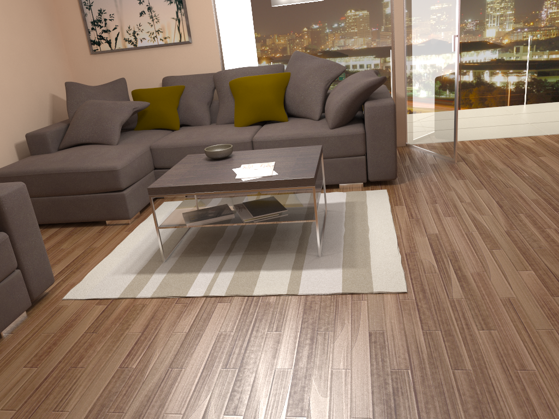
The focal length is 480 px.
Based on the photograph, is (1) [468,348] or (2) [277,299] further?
(2) [277,299]

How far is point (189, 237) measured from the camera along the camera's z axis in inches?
148

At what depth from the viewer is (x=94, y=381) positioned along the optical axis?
89.2 inches

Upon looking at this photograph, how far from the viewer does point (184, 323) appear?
2650mm

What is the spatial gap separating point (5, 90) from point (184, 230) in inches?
100

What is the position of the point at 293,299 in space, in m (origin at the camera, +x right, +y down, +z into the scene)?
(0.08, 0.51, 2.76)

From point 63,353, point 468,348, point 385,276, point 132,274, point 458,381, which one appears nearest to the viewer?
point 458,381

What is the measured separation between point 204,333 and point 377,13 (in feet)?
13.6

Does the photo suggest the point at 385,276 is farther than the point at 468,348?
Yes

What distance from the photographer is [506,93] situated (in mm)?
8742

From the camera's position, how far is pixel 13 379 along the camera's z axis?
92.3 inches

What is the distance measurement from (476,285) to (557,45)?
7.24 metres

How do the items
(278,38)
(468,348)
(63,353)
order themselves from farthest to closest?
(278,38) → (63,353) → (468,348)

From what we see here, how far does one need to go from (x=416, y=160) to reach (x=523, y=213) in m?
1.68

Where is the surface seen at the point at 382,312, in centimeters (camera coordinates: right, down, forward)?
(54, 54, 254)

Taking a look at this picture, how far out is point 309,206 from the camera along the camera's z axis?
337 centimetres

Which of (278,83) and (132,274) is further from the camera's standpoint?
(278,83)

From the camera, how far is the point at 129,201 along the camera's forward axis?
415 cm

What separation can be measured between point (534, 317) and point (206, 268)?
6.37 feet

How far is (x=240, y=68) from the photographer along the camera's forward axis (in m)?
5.20

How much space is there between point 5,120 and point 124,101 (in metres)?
1.16

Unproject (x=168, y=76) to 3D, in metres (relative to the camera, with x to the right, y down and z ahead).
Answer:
(-1.27, -1.53, 5.56)

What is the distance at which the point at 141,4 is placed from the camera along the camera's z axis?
5523mm
